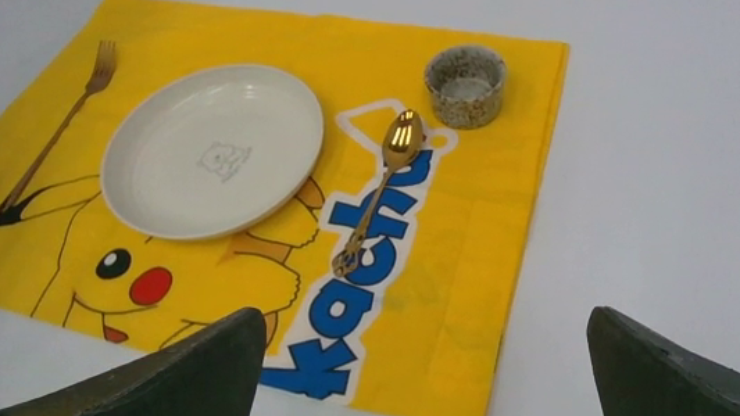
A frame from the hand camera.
how far forward along the tool axis is the spoon seen at (378, 194) relative to the finger tips
I need it in inches.
I'd say 9.8 in.
Tell me whether the spoon seen at (378, 194) is left or right of the end effector.
Left, I think.
